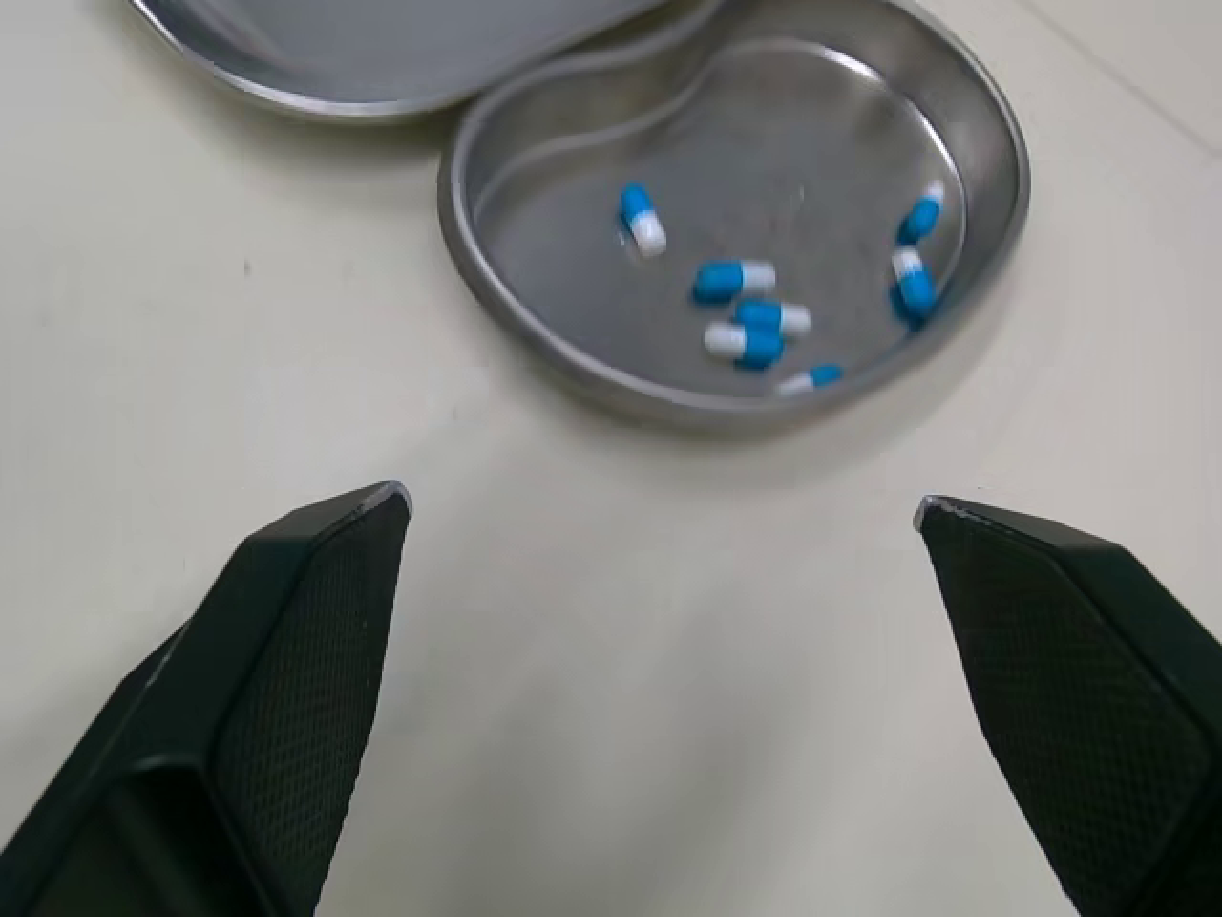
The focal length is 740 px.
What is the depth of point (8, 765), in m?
0.12
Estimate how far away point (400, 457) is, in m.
0.16
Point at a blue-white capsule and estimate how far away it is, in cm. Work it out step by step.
Location: (638, 214)
Edge pixels: (625, 187), (658, 253)
Size in the image = sqrt((658 - 625)^2 + (253 - 187)^2) = 74 px
True size: about 2.0 cm
Depth = focal length * true size / size in the image = 740 * 2.0 / 74 = 20.0 cm
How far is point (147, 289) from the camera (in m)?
0.16
